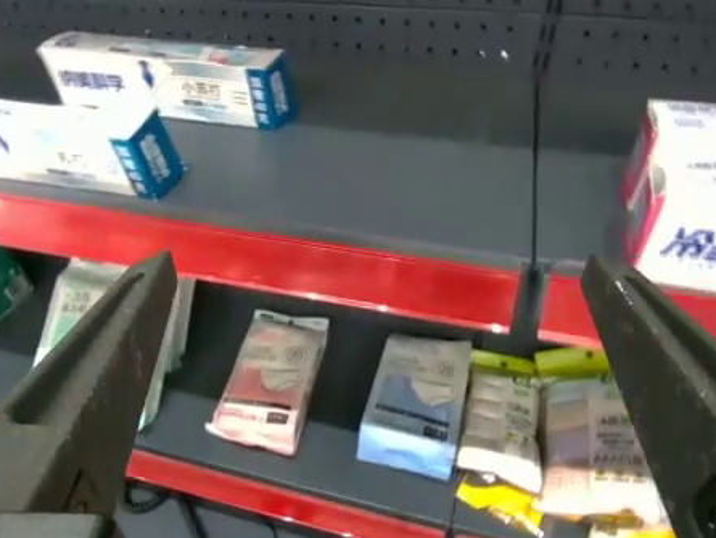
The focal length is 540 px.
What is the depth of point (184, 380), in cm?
77.7
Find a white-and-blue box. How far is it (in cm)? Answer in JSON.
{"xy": [419, 393], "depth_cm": 69.0}
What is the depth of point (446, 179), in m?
0.383
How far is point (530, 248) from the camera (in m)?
0.321
